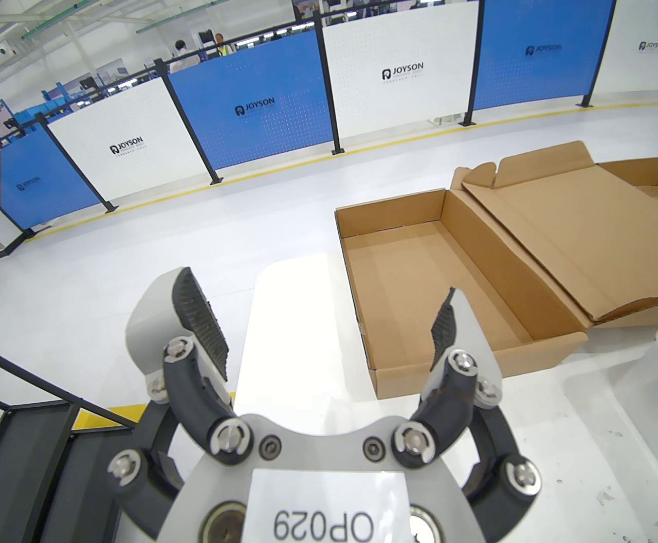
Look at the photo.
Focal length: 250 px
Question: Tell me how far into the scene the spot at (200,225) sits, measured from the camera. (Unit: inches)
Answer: I'd say 83 inches.

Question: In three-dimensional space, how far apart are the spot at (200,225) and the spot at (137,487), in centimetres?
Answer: Just about 233 centimetres.

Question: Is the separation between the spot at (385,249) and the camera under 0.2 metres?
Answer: No

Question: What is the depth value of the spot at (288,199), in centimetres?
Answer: 215 centimetres.

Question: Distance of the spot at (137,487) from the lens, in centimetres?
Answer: Depth: 6 centimetres.

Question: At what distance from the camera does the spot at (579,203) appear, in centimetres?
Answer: 37 centimetres.

